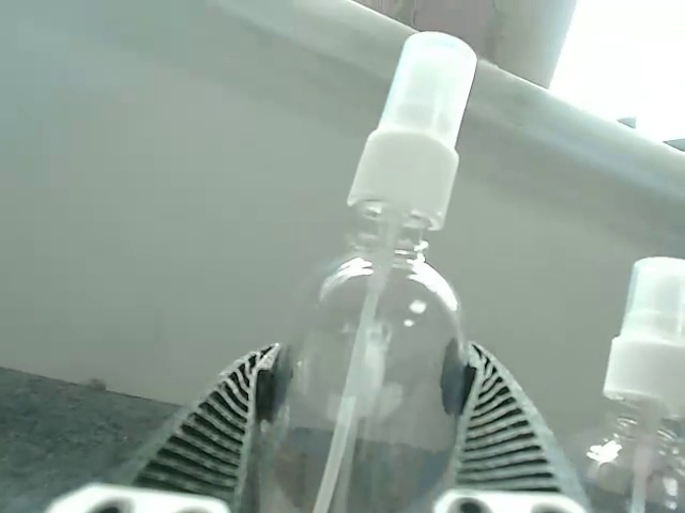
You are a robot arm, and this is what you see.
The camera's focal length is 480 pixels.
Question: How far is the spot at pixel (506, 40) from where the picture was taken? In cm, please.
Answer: That's 39.3 cm.

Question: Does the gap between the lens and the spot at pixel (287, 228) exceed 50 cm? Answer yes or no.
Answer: No.

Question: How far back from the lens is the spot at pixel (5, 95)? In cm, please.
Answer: Estimated at 28.0 cm.

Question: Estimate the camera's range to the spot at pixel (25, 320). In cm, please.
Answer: Its depth is about 29.3 cm.

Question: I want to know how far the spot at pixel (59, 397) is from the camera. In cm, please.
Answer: Its depth is about 24.9 cm.

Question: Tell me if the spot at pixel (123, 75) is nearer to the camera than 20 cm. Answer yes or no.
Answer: No.

